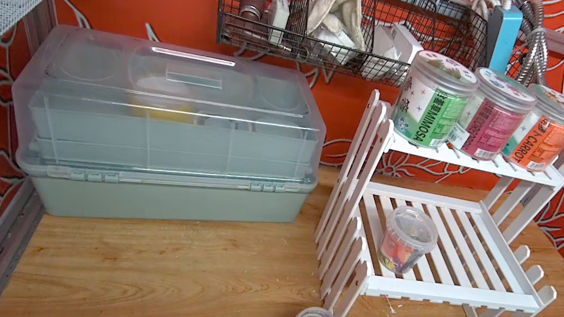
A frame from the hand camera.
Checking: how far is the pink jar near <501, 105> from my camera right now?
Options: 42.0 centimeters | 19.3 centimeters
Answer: 42.0 centimeters
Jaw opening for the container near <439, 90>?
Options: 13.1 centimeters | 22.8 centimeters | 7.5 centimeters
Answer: 7.5 centimeters
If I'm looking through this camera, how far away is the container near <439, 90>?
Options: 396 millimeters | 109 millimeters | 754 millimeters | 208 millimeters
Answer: 396 millimeters
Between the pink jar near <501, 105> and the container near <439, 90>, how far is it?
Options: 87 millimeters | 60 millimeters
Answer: 87 millimeters
